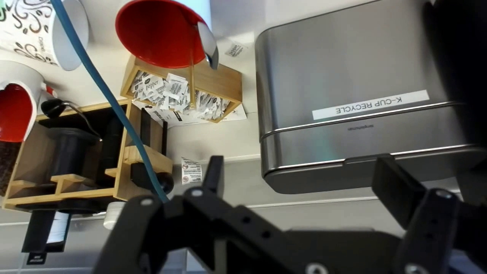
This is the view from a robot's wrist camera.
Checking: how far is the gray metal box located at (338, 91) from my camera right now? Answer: 0.328 metres
